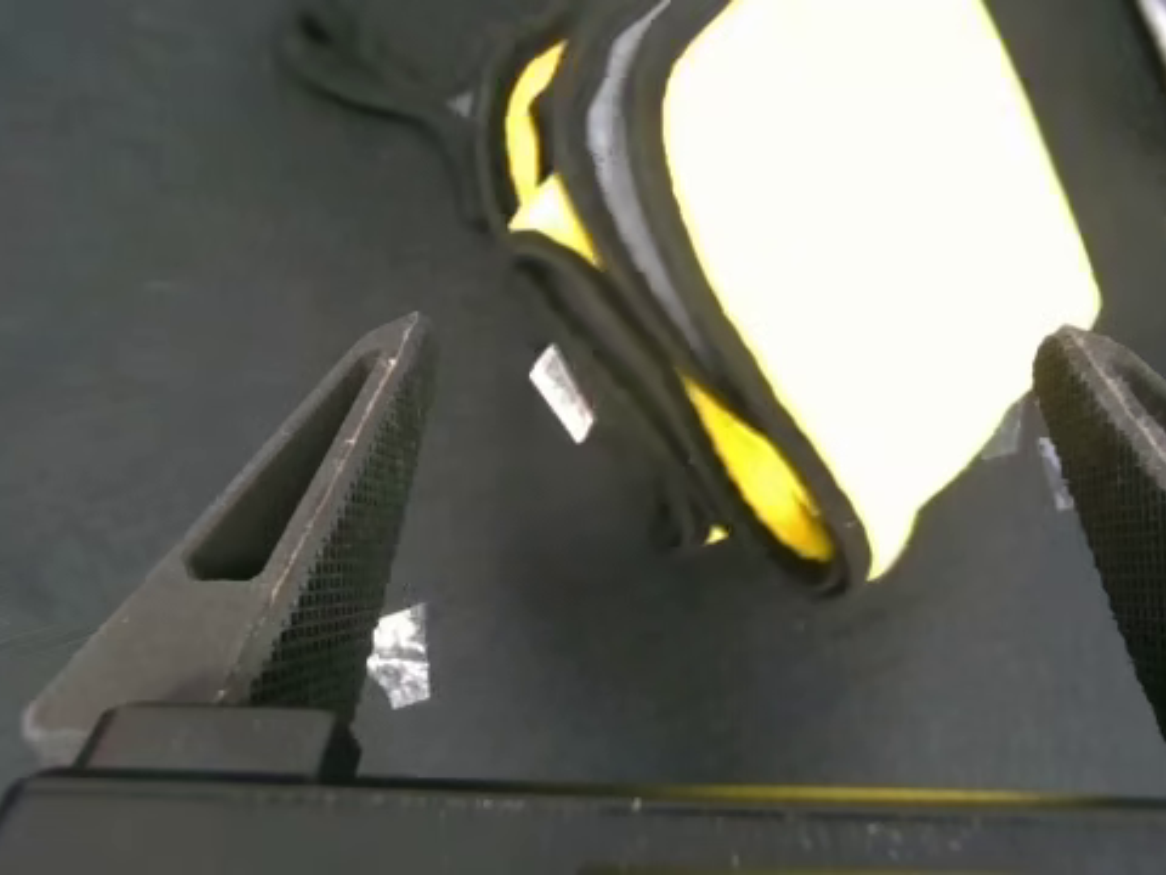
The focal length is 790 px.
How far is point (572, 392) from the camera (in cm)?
21.6
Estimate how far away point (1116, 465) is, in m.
0.10
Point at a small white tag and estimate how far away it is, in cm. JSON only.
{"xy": [550, 373], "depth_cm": 21.3}
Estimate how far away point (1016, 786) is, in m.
0.27
